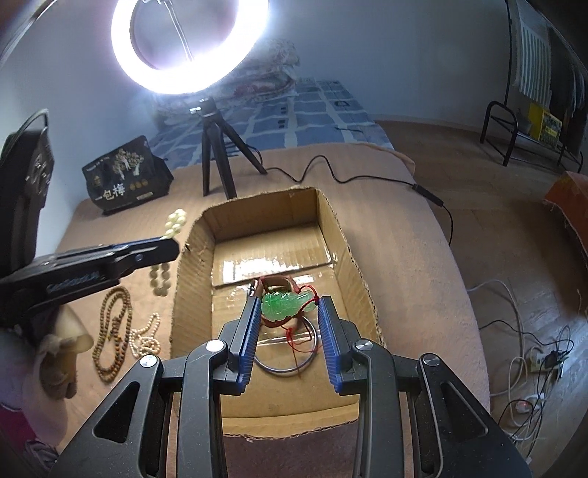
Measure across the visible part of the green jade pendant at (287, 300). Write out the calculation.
Real size: about 1.4 cm
Edges: (287, 291), (288, 316)
Size in pixels = sqrt((288 - 287)^2 + (316 - 291)^2) = 25 px
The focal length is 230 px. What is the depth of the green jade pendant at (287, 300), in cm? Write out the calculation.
Depth = focal length * real size / size in pixels = 230 * 1.4 / 25 = 12.9 cm
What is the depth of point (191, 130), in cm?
79.2
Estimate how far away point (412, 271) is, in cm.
25.8
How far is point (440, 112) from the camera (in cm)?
122.3
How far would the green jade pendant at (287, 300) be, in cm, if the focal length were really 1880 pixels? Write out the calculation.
Depth = focal length * real size / size in pixels = 1880 * 1.4 / 25 = 105.3 cm
